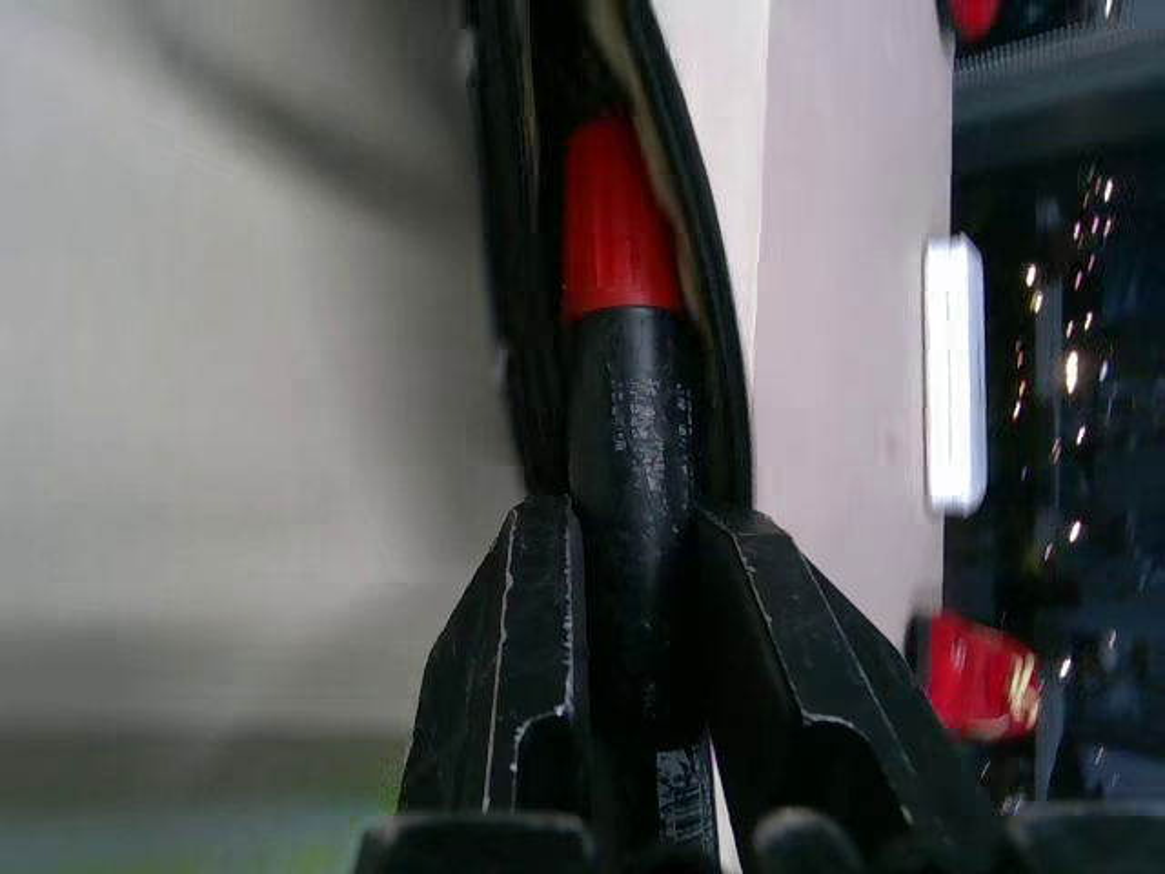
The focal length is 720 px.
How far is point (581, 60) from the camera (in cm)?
9.9
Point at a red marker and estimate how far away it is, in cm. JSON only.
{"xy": [616, 235], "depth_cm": 9.4}
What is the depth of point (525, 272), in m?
0.100
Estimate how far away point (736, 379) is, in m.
0.096
